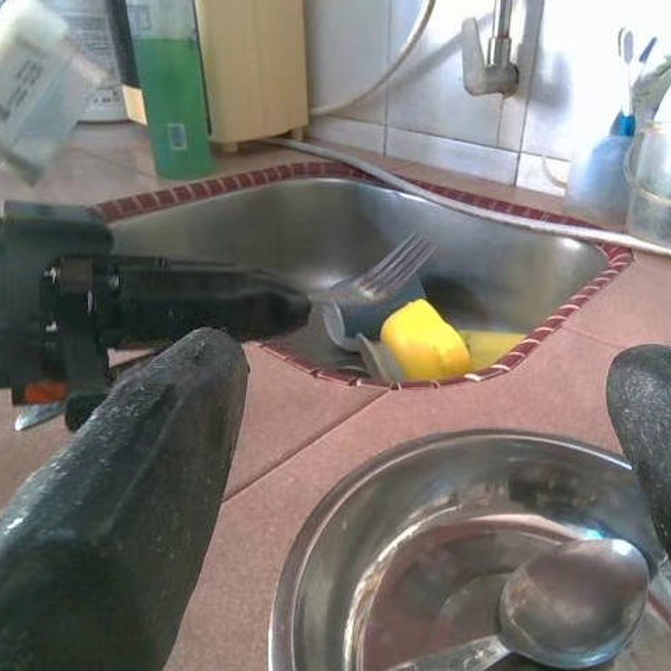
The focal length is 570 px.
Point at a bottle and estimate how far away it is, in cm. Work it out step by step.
Position in the image: (164, 24)
Edge pixels: (143, 91), (203, 83)
Size in pixels = √((203 − 143)² + (91 − 83)²) = 61 px
Real size ≈ 5.8 cm
Distance = focal length × real size / size in pixels = 570 × 5.8 / 61 = 54.2 cm
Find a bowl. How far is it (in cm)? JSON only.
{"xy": [400, 562], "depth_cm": 18.4}
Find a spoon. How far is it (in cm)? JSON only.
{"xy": [571, 607], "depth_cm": 17.0}
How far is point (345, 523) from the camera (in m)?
0.178
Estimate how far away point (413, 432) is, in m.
0.252
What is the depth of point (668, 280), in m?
0.415
